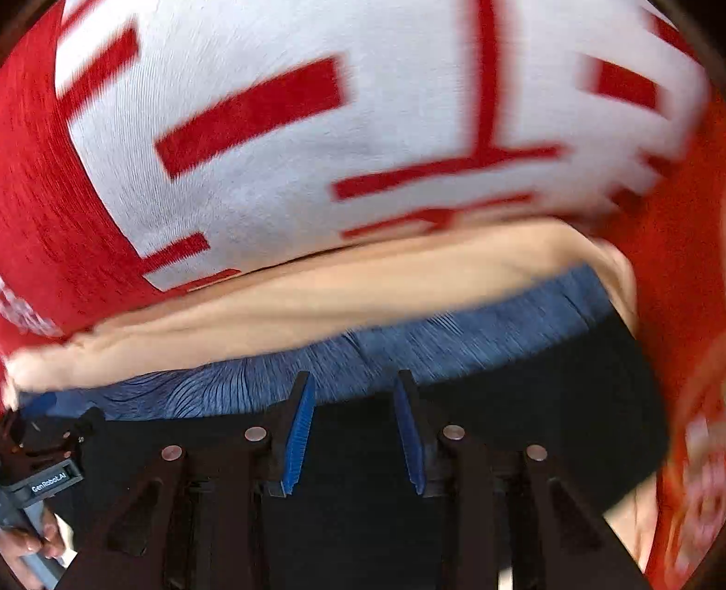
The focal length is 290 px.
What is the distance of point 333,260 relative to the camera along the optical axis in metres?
0.166

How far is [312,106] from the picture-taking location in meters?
0.088

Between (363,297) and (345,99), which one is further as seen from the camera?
(363,297)

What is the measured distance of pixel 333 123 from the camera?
0.095 meters

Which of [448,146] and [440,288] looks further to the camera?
[440,288]

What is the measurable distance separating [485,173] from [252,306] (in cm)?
15.1

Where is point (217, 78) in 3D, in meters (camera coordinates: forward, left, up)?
(0.070, 0.051, 0.078)

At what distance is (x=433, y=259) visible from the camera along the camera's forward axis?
0.162 meters

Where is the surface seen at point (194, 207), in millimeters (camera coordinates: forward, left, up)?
(114, 79, 42)

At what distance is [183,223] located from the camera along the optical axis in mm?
119

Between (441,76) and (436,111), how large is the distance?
1.6cm

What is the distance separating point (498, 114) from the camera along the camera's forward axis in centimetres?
9.4

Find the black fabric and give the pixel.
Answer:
(522, 432)

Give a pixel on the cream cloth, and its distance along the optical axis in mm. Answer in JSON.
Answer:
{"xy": [359, 288], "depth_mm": 162}

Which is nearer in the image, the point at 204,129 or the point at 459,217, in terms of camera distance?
the point at 204,129

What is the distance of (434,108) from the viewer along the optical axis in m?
0.093

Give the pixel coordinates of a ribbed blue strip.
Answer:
(452, 344)

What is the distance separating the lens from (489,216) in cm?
15.3
